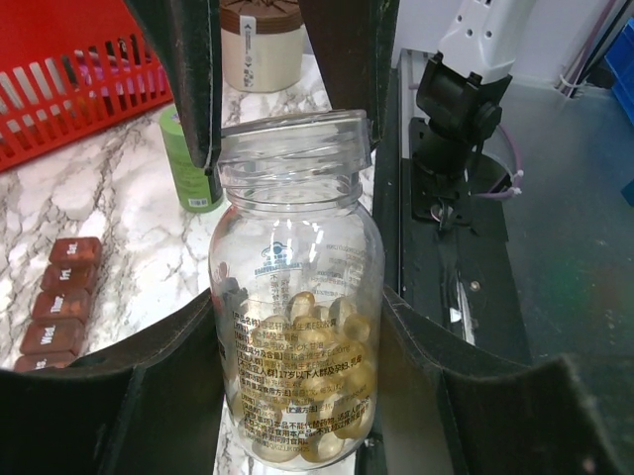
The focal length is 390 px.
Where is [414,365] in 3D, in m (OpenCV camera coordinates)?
(0.019, 0.025, 0.078)

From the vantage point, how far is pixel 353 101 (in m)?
0.105

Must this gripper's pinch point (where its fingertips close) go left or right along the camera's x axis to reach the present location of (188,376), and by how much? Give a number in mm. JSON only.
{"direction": "left", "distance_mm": 26}

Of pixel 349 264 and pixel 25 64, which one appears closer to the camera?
pixel 349 264

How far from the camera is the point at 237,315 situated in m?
0.099

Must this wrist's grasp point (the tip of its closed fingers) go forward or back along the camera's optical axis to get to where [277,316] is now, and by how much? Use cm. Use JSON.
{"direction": "back", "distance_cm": 5.5}

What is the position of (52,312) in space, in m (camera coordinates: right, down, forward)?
(-0.222, 0.058, 0.319)

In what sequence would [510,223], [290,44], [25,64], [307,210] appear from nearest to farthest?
[307,210] → [25,64] → [510,223] → [290,44]

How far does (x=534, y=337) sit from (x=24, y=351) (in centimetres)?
44.6

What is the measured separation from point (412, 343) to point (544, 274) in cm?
40.7

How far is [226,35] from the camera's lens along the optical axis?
0.523 m

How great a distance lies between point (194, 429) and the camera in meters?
0.098

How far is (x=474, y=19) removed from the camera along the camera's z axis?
350 millimetres

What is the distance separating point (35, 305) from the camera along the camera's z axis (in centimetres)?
32.2

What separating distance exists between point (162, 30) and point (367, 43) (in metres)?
0.051

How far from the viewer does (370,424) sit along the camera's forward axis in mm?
120

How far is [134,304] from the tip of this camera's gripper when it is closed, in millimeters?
267

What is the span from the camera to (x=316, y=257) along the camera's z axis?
0.304 feet

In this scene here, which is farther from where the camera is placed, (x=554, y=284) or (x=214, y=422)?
(x=554, y=284)

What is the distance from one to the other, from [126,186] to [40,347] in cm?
20.4

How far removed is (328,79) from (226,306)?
69mm

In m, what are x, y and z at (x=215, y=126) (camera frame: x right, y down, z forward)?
(-0.024, -0.026, 0.088)

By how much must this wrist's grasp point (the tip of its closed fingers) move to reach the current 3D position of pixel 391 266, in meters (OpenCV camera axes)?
(0.084, 0.008, 0.267)

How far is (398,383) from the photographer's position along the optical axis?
0.312ft

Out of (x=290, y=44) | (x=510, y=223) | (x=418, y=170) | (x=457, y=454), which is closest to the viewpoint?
(x=457, y=454)

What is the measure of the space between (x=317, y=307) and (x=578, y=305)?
1.362 ft

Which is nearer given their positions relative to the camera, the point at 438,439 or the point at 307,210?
the point at 438,439
